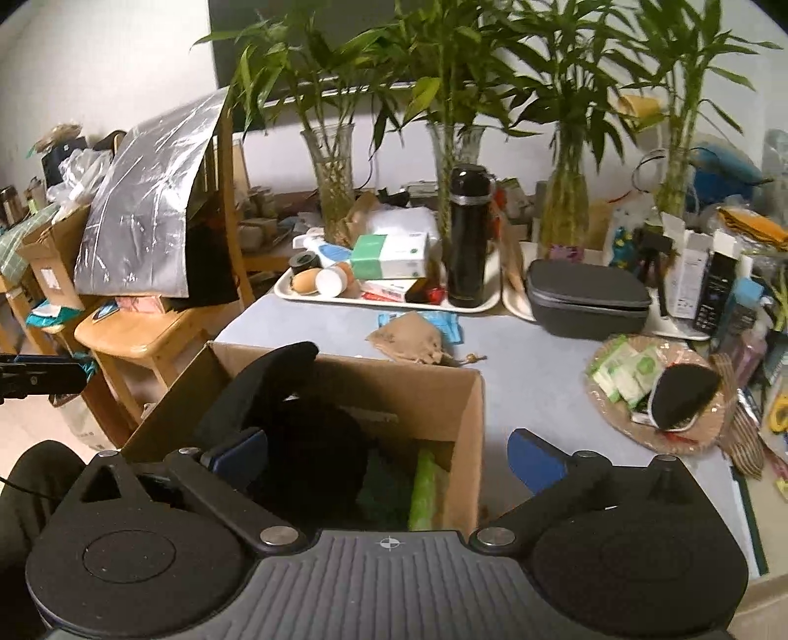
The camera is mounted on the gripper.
Tell me the width of the black flask at (472, 183) in the real world. Reply in plain English.
From the image, the width of the black flask at (472, 183) is estimated at 5.8 centimetres.
Which has the larger depth value, the white tray at (351, 296) or the cardboard box at (411, 407)? Reply in plain English.
Out of the white tray at (351, 296) and the cardboard box at (411, 407), the one further from the camera is the white tray.
